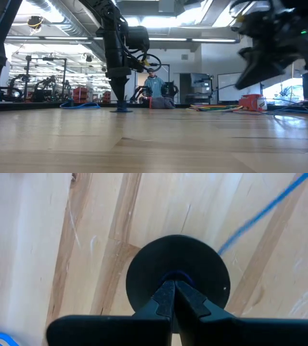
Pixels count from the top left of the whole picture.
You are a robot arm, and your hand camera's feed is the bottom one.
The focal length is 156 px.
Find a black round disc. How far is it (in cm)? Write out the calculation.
Pixel: (144, 278)
Edge pixels: (126, 274), (227, 270)
Apparent size = √((227 - 126)² + (274 - 270)²) = 101 px
Actual size ≈ 7.9 cm
Depth = focal length × actual size / apparent size = 156 × 7.9 / 101 = 12.2 cm
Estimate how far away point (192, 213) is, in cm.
12.2
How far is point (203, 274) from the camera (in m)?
0.12
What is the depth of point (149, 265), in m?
0.12
